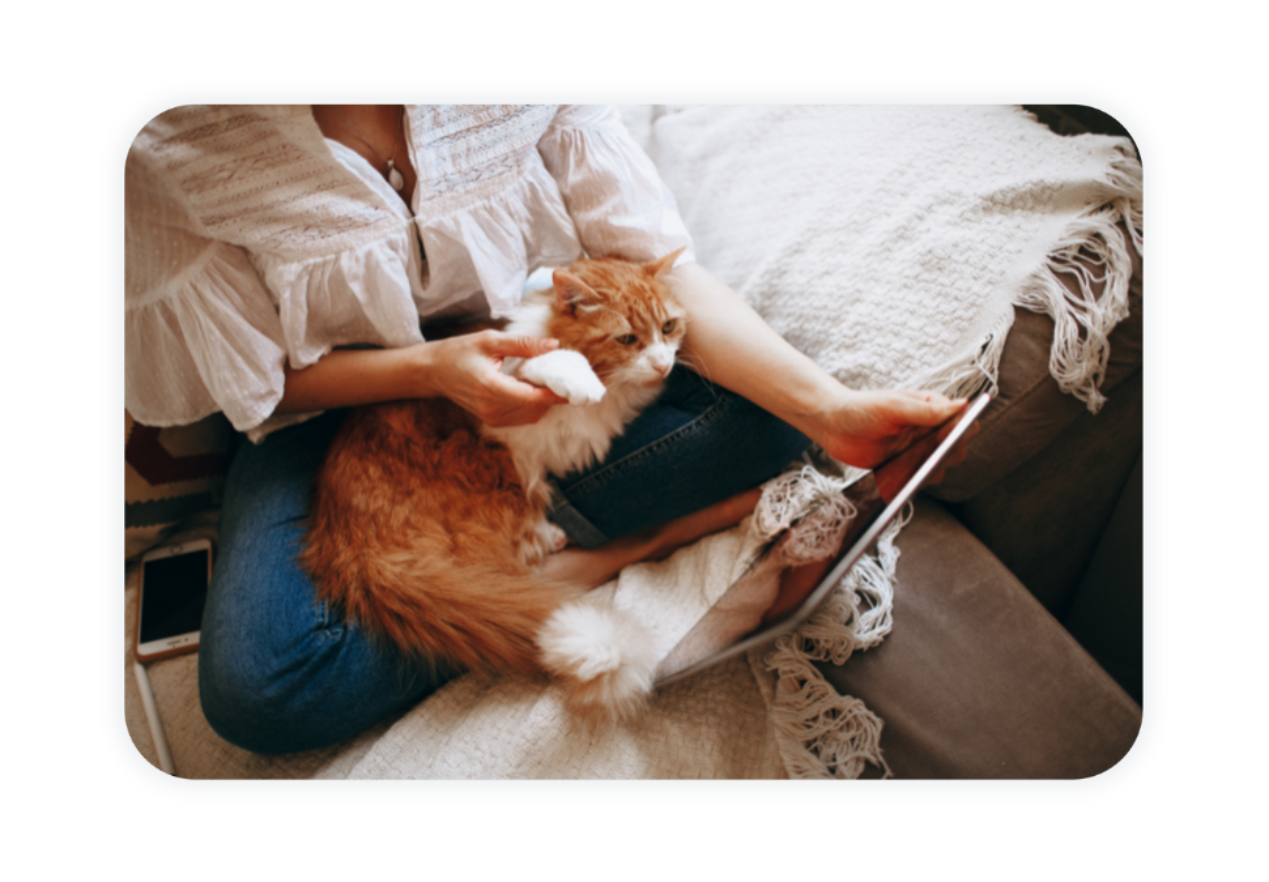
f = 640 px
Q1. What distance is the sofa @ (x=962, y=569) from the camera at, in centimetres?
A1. roughly 68.8cm

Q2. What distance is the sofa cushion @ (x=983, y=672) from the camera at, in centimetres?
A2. roughly 64.0cm

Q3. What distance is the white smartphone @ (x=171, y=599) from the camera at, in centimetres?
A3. roughly 71.3cm

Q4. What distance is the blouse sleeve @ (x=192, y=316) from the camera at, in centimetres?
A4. roughly 67.7cm

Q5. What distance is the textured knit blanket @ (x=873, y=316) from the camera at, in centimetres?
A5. roughly 68.1cm

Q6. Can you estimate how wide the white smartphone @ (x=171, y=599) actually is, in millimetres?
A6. roughly 71mm

